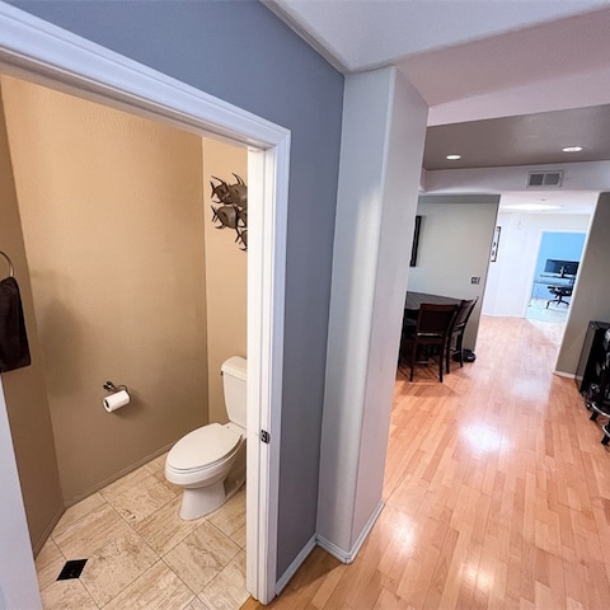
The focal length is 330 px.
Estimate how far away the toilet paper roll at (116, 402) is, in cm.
193.7
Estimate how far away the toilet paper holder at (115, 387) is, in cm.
198.1
